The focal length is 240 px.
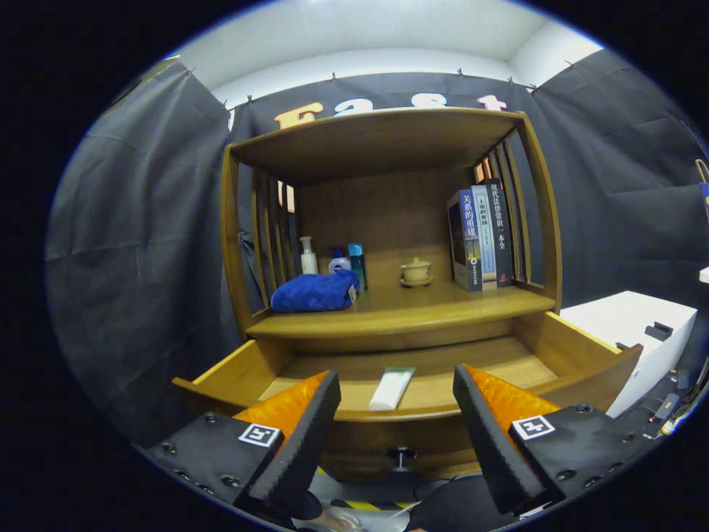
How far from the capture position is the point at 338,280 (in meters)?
0.545

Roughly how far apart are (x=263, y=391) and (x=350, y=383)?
0.563 ft

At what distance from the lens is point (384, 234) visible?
715mm

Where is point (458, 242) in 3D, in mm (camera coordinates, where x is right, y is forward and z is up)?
(248, 544, 67)

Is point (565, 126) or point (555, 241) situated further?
point (565, 126)

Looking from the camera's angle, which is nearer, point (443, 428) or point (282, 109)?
point (443, 428)

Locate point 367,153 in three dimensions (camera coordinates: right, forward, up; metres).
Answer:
(0.021, 0.531, 0.314)

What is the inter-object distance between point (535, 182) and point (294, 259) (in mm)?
625

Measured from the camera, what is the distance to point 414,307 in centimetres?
43.6

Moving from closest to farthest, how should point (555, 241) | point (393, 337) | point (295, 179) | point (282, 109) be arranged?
point (555, 241) → point (393, 337) → point (295, 179) → point (282, 109)

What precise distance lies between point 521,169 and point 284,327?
1.053 meters

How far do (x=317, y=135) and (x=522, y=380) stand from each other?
63.3 centimetres

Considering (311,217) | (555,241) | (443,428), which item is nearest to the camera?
(443,428)

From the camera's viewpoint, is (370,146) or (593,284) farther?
(593,284)

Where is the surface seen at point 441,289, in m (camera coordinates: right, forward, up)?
(0.207, 0.551, -0.064)

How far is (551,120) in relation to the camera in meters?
0.784

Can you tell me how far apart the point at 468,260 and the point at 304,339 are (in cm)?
41.4

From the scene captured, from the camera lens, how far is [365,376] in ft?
1.333

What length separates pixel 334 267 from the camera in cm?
68.5

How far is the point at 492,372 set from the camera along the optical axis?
0.329 meters

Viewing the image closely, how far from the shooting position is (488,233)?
46.2 cm

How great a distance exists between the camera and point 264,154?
45.8cm

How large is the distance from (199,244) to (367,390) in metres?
1.099
